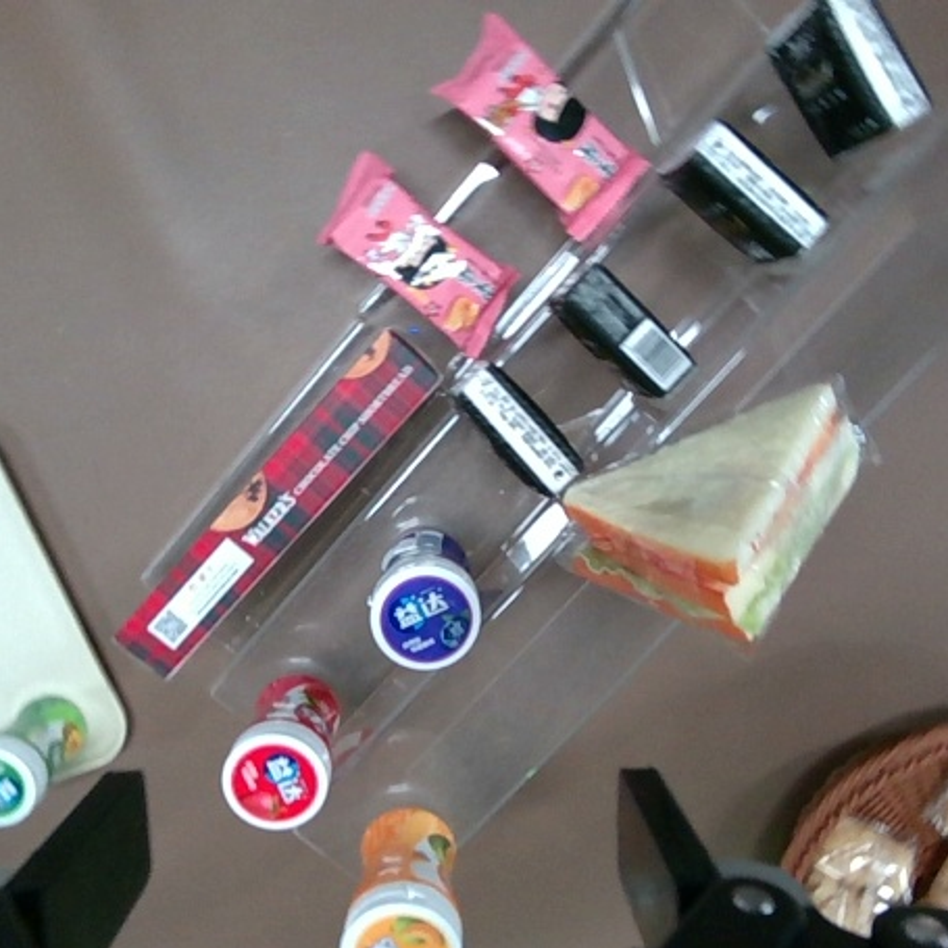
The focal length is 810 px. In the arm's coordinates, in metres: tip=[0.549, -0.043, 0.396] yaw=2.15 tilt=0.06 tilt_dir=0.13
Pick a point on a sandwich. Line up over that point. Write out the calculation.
Sandwich: at (703, 530)
Where the gripper would land: (444, 473)
Gap right in the picture ≈ 0.108 m
Gap up in the picture ≈ 0.010 m (measured parallel to the ground, though from here the point appears below the landing spot)
Picture right, in the arm's axes = (cos(yaw), sin(yaw)) = (cos(2.15), sin(2.15)) = (-0.547, 0.837)
Picture up, in the arm's axes = (-sin(yaw), cos(yaw)) = (-0.837, -0.547)
Move = gap right × picture right + gap up × picture up = 0.108 × (-0.547, 0.837) + 0.010 × (-0.837, -0.547) = (-0.067, 0.085) m
Goal = tip + move = (0.549, -0.043) + (-0.067, 0.085) = (0.482, 0.042) m
Length of the move = √((-0.067)² + 0.085²) = 0.108 m
Lined up already (within 0.02 m)? 0.108 ≥ 0.02, so no
